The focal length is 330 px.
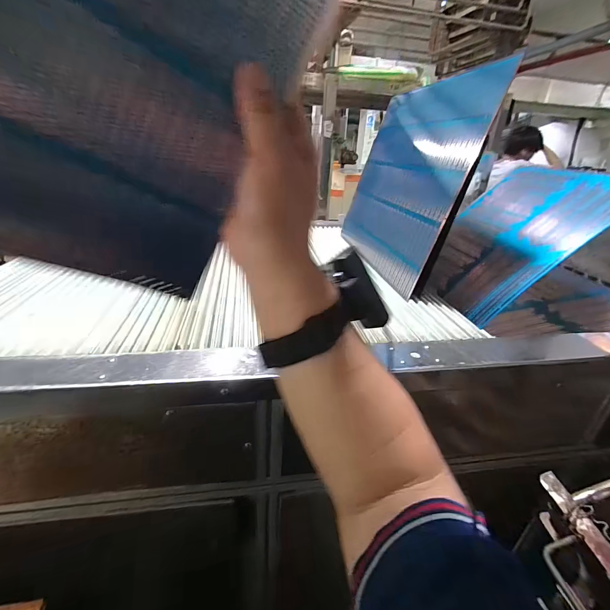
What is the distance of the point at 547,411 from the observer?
56.2cm

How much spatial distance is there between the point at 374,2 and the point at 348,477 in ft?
5.884

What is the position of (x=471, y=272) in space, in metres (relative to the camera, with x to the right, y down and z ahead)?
(0.317, -0.061, 0.622)

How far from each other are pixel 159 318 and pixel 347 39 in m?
1.534

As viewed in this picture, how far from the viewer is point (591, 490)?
1.102 ft

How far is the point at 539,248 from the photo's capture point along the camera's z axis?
0.539 metres

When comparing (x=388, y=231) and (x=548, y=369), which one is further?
(x=388, y=231)

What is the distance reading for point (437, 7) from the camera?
4.248ft

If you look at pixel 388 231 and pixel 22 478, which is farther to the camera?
pixel 388 231

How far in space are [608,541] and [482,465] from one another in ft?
1.156

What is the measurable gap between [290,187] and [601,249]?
1223 mm

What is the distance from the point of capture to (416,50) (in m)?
1.423

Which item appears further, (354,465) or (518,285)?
(518,285)

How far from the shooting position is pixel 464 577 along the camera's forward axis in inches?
7.67

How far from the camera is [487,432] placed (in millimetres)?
610

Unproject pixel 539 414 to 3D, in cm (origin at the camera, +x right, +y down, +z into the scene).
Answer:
(41.0, 19.1, 56.9)

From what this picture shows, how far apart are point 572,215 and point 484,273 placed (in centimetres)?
16.4

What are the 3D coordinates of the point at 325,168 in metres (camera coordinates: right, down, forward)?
(0.070, -0.475, 1.137)

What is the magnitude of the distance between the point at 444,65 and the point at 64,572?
84.69 inches

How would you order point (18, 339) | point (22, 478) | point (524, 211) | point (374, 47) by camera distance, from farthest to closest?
1. point (374, 47)
2. point (524, 211)
3. point (18, 339)
4. point (22, 478)

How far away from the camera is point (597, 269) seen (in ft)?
3.358

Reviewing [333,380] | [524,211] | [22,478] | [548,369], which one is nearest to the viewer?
[333,380]

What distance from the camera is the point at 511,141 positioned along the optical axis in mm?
2313
